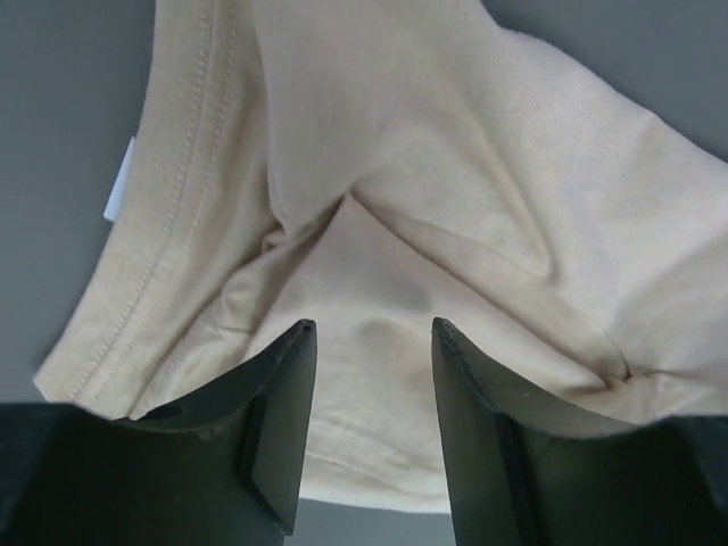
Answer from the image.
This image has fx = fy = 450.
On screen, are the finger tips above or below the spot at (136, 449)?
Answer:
above
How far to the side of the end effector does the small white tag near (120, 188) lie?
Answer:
8.6 centimetres left
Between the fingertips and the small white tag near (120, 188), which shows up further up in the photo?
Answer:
the small white tag near (120, 188)
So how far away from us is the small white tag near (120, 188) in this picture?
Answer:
14.9 centimetres
